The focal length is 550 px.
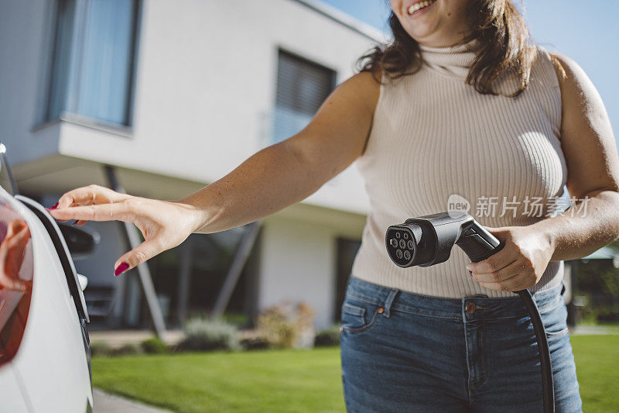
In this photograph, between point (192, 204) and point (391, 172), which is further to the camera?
point (391, 172)

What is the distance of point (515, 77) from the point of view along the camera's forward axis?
3.87ft

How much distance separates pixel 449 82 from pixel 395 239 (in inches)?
21.6

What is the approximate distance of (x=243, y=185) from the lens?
0.93 metres

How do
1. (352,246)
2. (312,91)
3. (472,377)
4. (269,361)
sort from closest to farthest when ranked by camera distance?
(472,377), (269,361), (312,91), (352,246)

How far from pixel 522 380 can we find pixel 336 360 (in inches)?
239

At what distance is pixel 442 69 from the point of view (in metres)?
1.22

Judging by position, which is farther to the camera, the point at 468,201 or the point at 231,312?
the point at 231,312

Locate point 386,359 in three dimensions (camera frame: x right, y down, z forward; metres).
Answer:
(0.15, 0.30, 1.08)

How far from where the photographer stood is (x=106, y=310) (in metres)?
9.30

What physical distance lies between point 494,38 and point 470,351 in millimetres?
660

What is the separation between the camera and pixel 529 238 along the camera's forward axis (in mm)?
822

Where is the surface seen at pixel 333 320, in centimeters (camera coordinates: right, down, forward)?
(52, 244, 1173)

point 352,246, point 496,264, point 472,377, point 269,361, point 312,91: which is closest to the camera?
point 496,264

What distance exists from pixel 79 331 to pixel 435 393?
64cm

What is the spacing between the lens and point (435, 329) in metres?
1.06

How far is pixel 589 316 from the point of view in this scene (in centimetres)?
456

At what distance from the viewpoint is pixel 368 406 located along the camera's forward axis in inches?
42.3

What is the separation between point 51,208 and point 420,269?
0.69 metres

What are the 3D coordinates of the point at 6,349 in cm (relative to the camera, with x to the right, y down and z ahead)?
(-35, 17, 63)

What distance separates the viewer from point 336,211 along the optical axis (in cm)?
996

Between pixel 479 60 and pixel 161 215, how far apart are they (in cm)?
78
